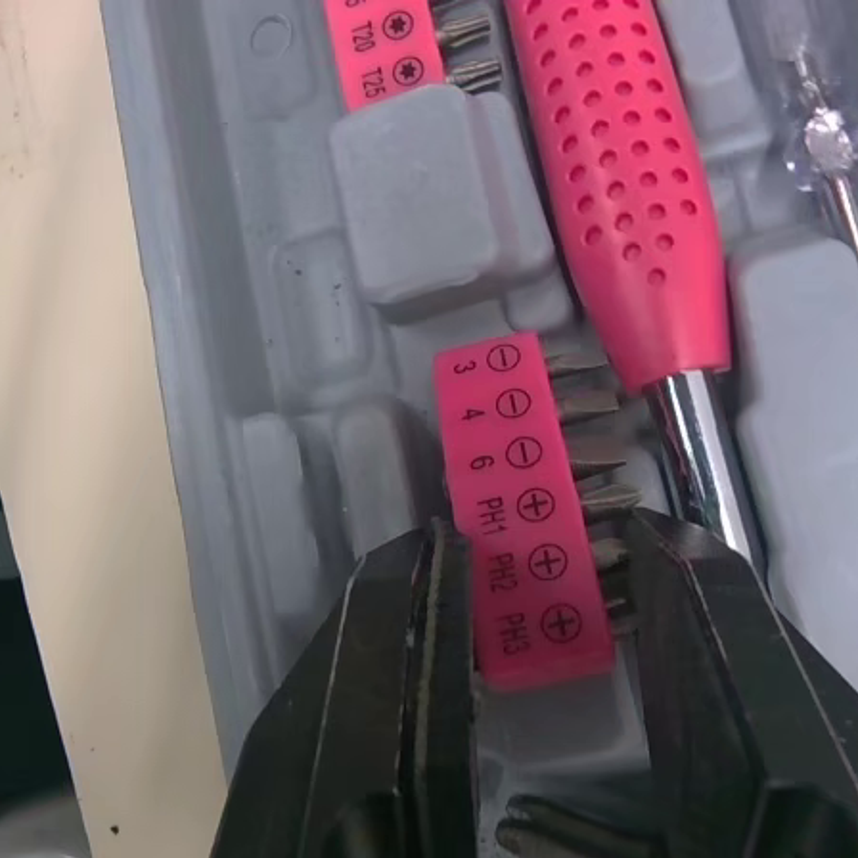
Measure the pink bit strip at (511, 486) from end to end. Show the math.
True span ≈ 4.5 cm
Edges: (483, 342), (551, 684)
Span in the image = √((551 − 483)² + (684 − 342)²) = 349 px
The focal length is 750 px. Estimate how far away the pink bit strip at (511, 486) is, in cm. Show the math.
Distance from the camera = focal length × true span ÷ span in the image = 750 × 4.5 ÷ 349 = 9.7 cm
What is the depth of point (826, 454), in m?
0.100
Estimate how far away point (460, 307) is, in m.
0.116
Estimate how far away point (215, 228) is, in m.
0.121
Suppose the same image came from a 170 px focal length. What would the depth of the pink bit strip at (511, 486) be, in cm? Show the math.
Distance from the camera = focal length × true span ÷ span in the image = 170 × 4.5 ÷ 349 = 2.2 cm
